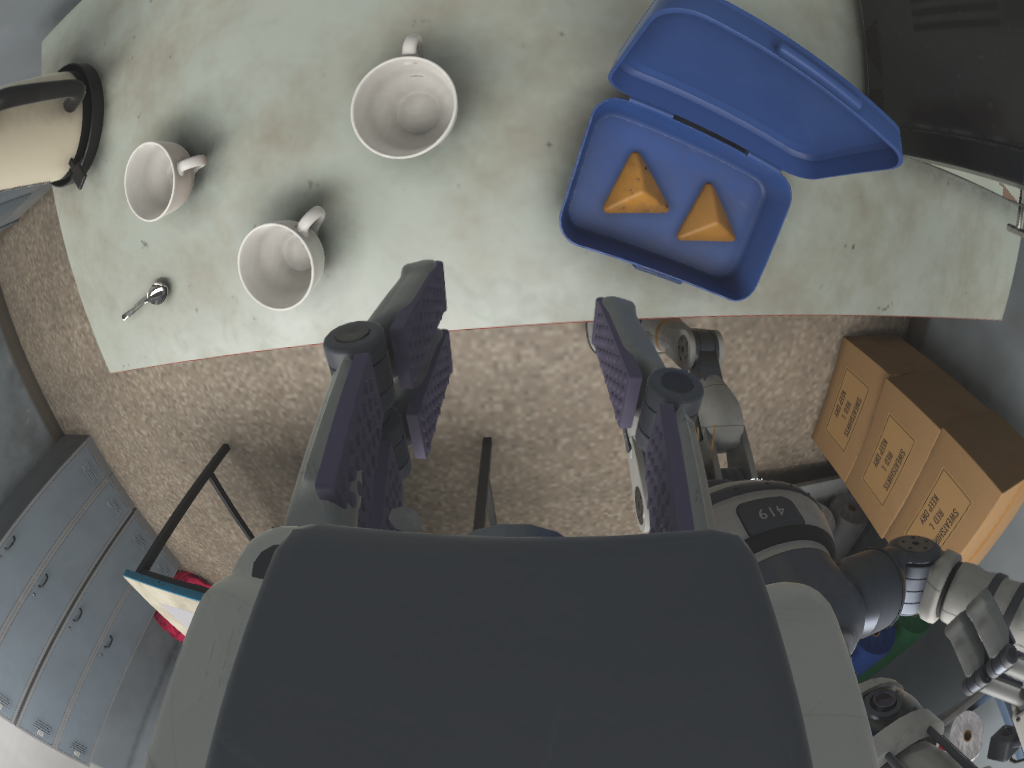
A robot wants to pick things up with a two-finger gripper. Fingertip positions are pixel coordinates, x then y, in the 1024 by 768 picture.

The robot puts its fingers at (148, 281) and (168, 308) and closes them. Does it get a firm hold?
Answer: Yes

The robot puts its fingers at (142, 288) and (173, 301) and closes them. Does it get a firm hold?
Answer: No

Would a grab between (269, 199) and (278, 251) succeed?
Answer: Yes

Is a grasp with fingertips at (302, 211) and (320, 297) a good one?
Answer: Yes

